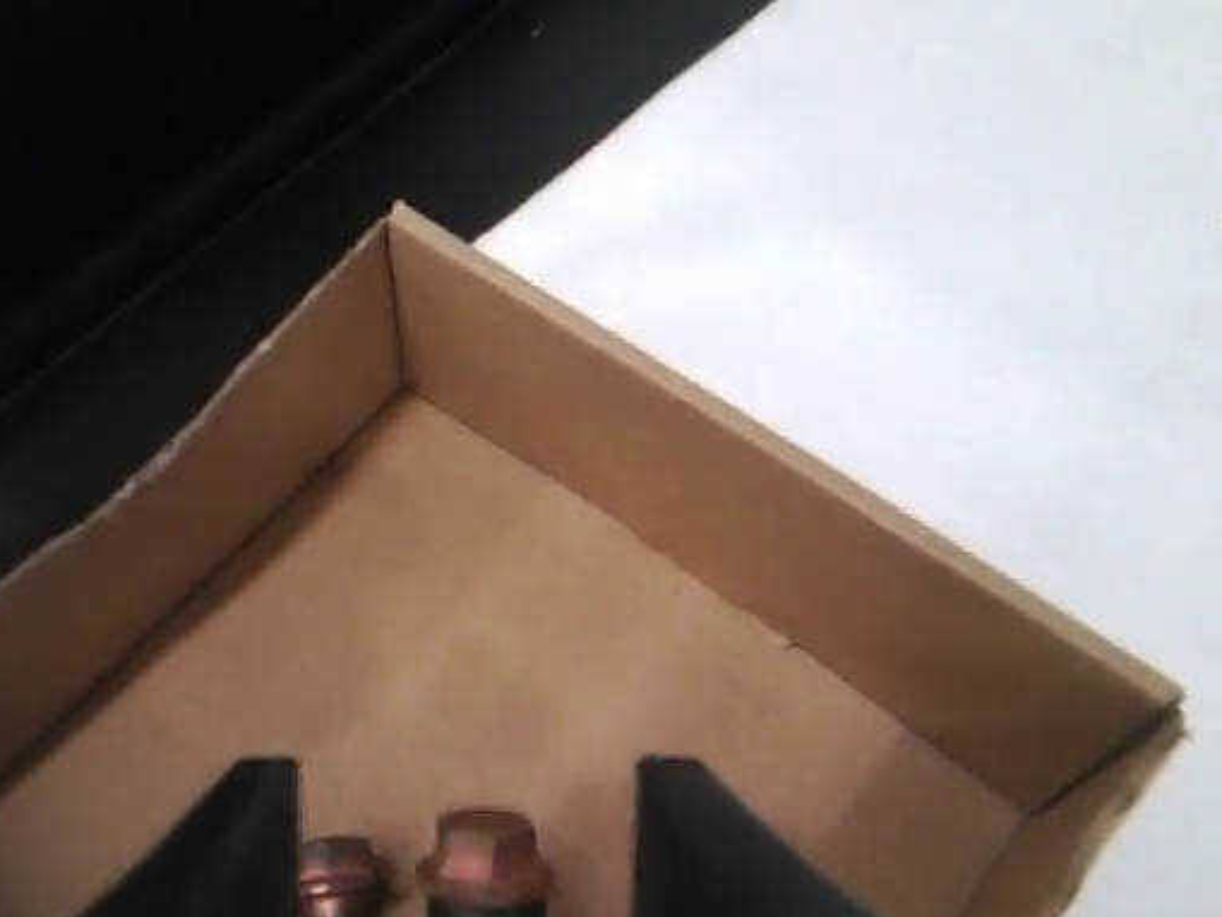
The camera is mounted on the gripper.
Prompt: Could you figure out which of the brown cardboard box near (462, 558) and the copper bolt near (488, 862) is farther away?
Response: The brown cardboard box.

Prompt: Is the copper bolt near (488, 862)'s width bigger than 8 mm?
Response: Yes.

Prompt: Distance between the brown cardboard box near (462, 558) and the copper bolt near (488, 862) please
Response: 64 mm.

